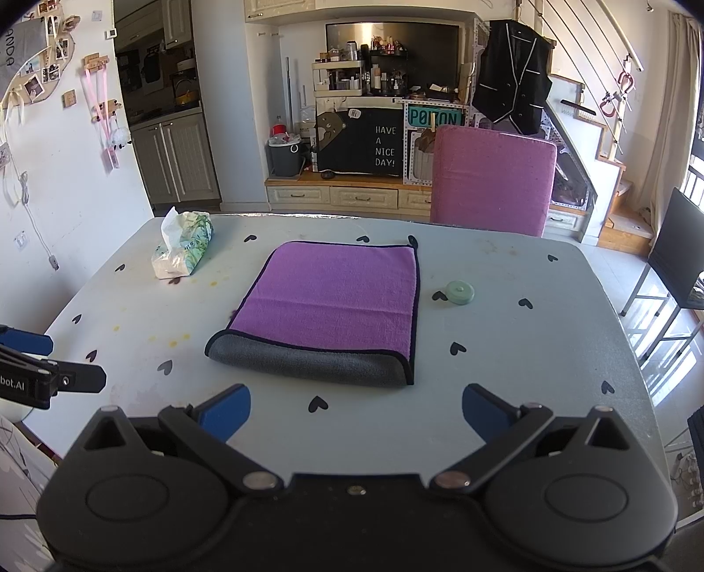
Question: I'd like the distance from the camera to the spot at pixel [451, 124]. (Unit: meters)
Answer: Approximately 1.74 meters.

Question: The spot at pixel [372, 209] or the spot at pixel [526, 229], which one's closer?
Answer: The spot at pixel [526, 229].

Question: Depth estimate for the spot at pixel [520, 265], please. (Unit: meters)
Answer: Approximately 0.61 meters.

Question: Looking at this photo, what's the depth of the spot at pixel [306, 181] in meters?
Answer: Approximately 2.20 meters.

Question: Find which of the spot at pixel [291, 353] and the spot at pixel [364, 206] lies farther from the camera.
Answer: The spot at pixel [364, 206].

